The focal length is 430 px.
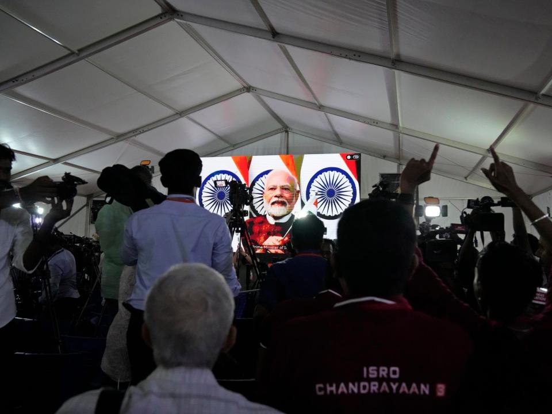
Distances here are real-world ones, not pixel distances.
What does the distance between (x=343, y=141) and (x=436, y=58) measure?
499cm

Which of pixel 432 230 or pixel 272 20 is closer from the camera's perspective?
pixel 432 230

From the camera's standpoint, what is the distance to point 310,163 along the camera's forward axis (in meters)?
8.12

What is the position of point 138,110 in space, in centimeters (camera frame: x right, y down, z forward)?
(-241, -170, 746)

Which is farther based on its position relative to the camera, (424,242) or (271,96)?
(271,96)

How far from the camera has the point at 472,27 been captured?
355cm

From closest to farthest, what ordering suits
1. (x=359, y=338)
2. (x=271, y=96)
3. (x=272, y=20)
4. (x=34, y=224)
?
(x=359, y=338), (x=34, y=224), (x=272, y=20), (x=271, y=96)

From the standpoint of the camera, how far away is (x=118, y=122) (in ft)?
25.1

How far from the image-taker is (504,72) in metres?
4.05

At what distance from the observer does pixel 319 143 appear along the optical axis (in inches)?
383

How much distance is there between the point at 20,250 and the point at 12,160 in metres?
0.39

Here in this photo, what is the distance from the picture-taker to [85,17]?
4973mm

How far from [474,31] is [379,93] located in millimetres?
2153

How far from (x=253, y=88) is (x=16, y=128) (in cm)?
398

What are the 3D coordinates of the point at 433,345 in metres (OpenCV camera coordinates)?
(0.30, 0.27, 0.82)

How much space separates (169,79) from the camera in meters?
6.75

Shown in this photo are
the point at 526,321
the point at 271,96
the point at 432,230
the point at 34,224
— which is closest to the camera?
the point at 526,321

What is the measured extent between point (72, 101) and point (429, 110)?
5253 millimetres

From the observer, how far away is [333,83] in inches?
238

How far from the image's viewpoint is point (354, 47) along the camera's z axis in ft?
15.8

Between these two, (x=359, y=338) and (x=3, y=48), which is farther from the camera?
(x=3, y=48)

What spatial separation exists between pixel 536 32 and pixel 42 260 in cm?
395

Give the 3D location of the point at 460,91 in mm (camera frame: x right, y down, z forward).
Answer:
(2057, -1287, 4750)
